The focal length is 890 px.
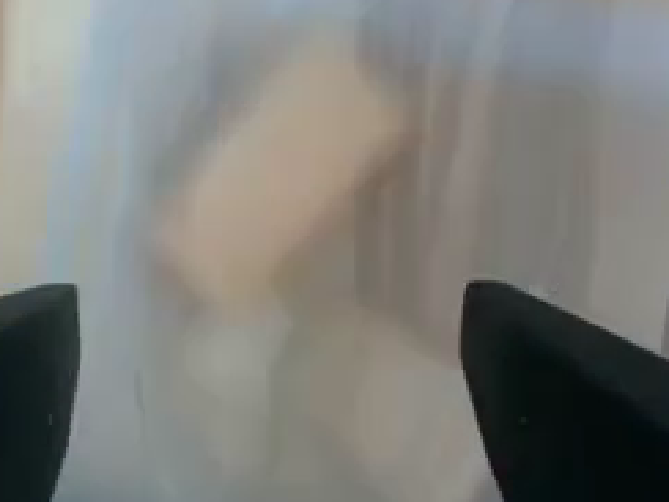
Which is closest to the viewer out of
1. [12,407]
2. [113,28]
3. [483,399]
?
[12,407]

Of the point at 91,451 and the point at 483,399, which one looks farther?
the point at 91,451

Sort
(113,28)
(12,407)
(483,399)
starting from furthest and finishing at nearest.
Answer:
(113,28) → (483,399) → (12,407)

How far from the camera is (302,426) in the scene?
0.241 m

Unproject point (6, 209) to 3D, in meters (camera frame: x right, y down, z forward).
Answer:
(-0.089, -0.011, 0.231)

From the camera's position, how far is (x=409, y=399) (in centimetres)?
24.0

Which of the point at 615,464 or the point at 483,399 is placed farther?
the point at 483,399

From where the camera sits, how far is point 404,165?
0.230 m

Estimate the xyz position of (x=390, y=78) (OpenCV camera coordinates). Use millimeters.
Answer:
(13, -44, 227)

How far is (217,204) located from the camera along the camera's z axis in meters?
0.231

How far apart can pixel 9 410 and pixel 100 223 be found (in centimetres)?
15.8

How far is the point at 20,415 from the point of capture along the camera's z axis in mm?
81

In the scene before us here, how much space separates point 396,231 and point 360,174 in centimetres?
1.7

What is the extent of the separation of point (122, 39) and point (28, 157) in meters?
0.041

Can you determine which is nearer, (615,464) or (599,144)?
(615,464)

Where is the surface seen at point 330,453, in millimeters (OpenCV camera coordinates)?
(-2, 53, 243)

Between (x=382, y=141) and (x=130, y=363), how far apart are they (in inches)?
3.52

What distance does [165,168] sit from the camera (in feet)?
0.753

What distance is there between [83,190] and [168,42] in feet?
0.149

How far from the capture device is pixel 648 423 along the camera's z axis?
7.5 cm

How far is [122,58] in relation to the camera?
225 millimetres

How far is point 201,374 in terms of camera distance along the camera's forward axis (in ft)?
0.783

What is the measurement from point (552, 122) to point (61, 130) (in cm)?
12.5
